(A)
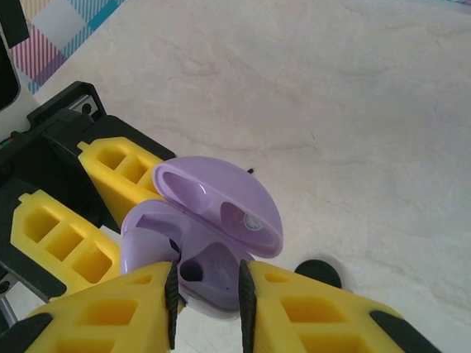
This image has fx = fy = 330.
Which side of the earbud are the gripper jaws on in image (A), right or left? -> Right
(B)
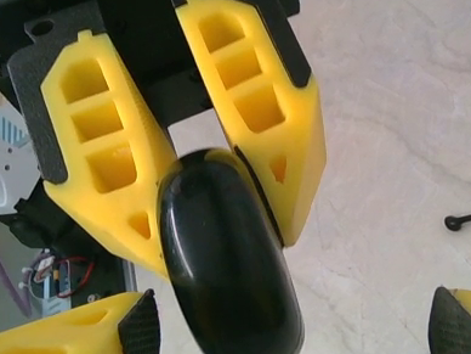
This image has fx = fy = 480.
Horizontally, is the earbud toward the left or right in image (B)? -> Right
